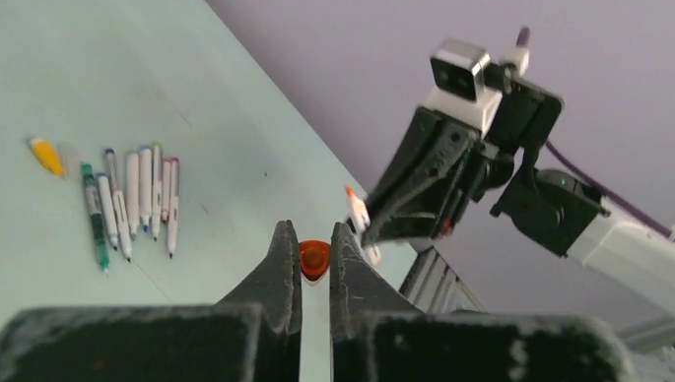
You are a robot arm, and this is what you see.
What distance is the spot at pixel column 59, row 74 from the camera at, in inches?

18.4

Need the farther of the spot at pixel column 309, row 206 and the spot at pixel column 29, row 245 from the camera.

spot at pixel column 309, row 206

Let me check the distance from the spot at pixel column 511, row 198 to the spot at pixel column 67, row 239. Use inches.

16.1

